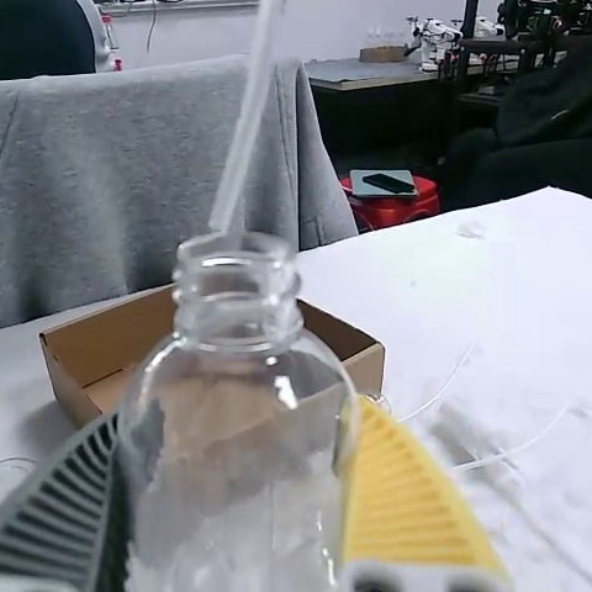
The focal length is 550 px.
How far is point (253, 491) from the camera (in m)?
0.117
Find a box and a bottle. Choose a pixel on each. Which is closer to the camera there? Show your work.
Box: at (93, 352), depth ~ 37.8 cm
Bottle: at (238, 412), depth ~ 11.7 cm
Depths: 11.7 < 37.8
Answer: bottle
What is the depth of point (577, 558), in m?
0.258
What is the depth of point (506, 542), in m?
0.270
